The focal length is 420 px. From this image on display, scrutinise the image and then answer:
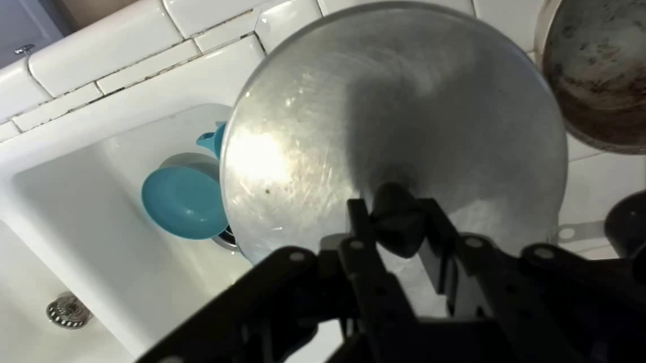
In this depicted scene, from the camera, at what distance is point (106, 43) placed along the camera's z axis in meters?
0.360

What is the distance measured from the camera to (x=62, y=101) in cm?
39.4

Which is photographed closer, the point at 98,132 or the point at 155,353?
the point at 155,353

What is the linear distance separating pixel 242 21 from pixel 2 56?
1.170 meters

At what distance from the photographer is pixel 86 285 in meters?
0.584

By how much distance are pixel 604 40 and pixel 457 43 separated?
0.237 meters

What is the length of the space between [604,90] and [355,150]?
0.902 ft

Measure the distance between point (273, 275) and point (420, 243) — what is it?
0.065 metres

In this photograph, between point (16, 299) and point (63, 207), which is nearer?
point (63, 207)

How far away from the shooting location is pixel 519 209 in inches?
7.05

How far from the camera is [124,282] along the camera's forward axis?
2.067 feet

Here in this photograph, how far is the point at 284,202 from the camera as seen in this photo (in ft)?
0.600

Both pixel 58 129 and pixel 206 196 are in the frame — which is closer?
pixel 58 129

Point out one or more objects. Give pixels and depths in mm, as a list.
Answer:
- pale grey lid (391, 122): 167 mm
- metal strainer (68, 311): 833 mm
- turquoise dish (183, 202): 664 mm

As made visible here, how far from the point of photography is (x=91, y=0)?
4.175 feet

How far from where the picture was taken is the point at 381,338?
3.19 inches

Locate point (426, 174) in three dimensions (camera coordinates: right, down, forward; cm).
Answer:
(4.3, -0.3, 17.4)

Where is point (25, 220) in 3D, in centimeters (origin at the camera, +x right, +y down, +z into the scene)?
(-36.4, 4.7, 50.6)
